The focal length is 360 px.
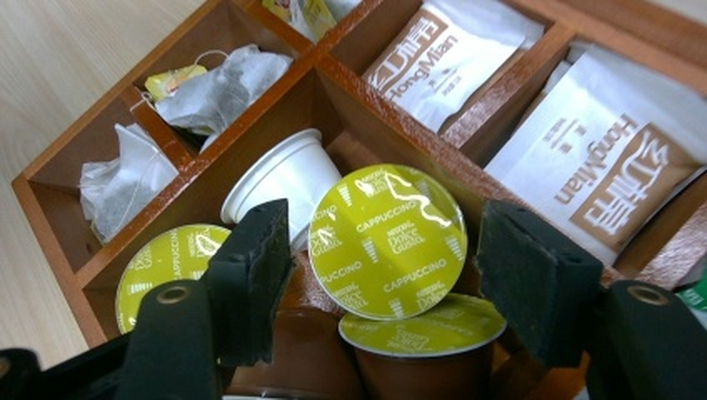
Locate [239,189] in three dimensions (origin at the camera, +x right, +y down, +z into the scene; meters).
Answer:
(-0.040, -0.004, 0.128)

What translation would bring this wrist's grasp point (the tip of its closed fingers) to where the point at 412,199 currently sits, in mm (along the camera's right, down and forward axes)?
(12, -7, 12)

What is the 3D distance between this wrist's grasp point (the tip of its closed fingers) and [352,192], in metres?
0.02

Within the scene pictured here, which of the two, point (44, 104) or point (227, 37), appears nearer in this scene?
point (227, 37)

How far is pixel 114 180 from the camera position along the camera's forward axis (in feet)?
0.54

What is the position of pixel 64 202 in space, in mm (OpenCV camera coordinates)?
(-130, 1, 161)

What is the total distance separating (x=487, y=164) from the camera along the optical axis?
0.13 m

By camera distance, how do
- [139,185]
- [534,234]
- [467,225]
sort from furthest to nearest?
1. [139,185]
2. [467,225]
3. [534,234]

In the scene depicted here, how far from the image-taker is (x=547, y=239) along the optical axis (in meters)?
0.07

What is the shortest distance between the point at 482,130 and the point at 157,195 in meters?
0.12

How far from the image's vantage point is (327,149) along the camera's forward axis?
0.18 metres

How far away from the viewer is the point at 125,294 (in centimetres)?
13.1

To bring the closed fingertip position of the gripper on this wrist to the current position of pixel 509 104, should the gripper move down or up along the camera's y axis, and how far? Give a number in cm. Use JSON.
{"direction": "up", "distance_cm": 3.7}

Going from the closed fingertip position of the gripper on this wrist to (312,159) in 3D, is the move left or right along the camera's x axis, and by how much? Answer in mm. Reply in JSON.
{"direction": "left", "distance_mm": 24}

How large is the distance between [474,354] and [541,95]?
0.288 feet

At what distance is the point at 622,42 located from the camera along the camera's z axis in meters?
0.11

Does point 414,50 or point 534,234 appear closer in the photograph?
point 534,234

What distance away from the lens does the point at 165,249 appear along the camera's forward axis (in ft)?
0.45

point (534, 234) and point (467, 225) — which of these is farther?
point (467, 225)

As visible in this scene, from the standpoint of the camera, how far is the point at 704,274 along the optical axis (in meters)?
0.09

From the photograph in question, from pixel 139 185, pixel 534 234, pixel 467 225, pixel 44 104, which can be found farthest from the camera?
pixel 44 104

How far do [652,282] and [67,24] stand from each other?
0.37m

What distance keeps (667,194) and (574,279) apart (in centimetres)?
7.1

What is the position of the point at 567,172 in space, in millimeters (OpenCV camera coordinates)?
(67, -8, 113)

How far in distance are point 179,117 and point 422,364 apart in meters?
0.12

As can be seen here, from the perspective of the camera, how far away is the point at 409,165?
5.41 inches

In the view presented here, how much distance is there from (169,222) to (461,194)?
0.352 ft
